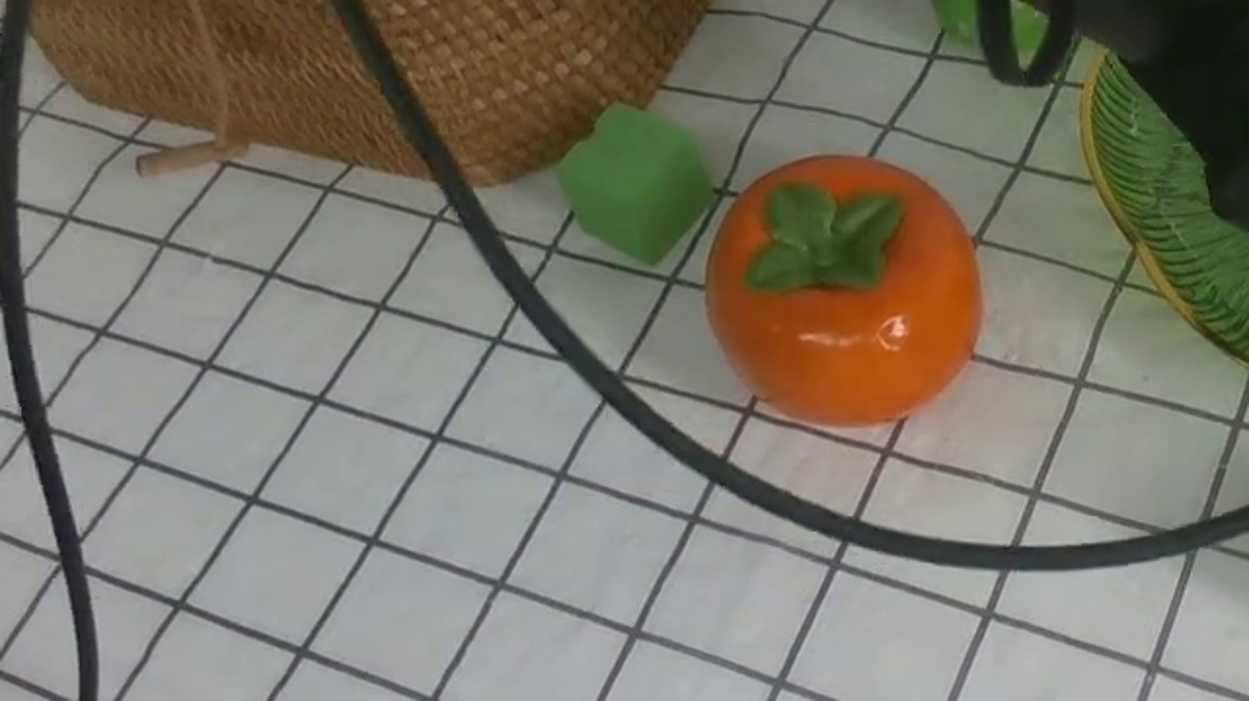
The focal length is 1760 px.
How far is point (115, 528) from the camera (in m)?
0.580
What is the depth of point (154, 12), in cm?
61.9
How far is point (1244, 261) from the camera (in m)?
0.548
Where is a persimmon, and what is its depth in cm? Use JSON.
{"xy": [844, 259], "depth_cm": 50.5}
